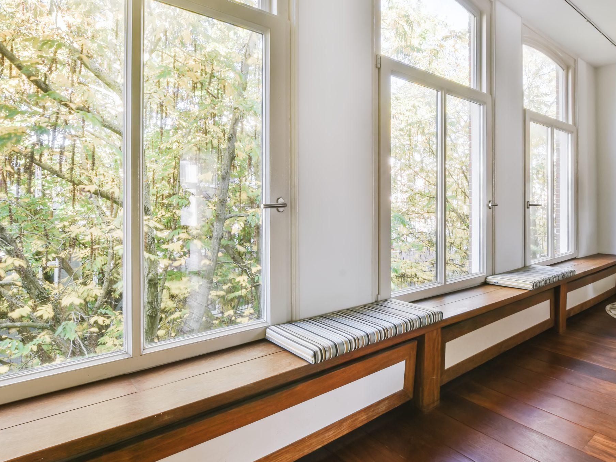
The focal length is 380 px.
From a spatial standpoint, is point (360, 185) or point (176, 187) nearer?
point (176, 187)

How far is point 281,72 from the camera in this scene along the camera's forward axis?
6.18 ft

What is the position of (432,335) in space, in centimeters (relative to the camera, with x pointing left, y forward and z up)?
(-70, 209, -58)

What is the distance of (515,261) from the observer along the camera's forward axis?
328cm

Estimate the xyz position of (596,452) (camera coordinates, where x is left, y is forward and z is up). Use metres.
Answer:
(-1.28, 1.61, -0.99)

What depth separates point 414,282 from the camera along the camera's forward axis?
2.56 metres

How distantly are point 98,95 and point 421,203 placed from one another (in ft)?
6.25

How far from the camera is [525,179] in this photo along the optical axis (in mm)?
3363

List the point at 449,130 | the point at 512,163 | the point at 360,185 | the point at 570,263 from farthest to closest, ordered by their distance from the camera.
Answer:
the point at 570,263, the point at 512,163, the point at 449,130, the point at 360,185

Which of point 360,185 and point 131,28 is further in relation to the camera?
point 360,185

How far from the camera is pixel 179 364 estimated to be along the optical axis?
5.49 ft

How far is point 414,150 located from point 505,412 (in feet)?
5.36

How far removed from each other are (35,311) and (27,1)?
1065 millimetres

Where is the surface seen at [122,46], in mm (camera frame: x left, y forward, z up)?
(707, 1562, 722)

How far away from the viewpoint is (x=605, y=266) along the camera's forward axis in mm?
3835

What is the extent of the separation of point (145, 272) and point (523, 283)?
253cm

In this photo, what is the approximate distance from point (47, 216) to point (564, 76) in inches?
198

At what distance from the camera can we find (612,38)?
357cm

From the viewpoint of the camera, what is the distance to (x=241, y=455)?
5.00 feet

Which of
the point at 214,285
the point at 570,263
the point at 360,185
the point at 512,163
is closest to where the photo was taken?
the point at 214,285

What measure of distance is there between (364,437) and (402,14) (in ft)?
8.27

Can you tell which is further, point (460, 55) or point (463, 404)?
point (460, 55)

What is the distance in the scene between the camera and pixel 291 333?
1.79m
